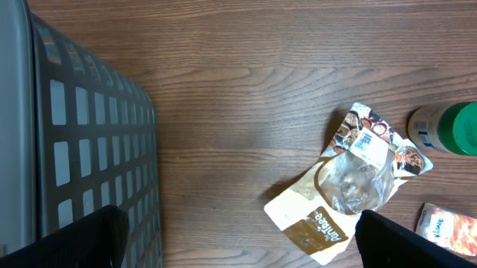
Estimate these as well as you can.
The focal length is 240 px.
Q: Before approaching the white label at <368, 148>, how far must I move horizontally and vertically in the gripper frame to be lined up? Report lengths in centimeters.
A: right: 17.1 cm / down: 8.4 cm
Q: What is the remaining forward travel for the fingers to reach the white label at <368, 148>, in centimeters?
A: ~20.8 cm
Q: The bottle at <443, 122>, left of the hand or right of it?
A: right
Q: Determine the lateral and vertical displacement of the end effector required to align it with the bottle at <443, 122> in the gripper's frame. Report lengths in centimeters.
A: right: 24.9 cm / down: 4.3 cm
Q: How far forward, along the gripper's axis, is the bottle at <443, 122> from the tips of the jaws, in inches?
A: ~7.8 in
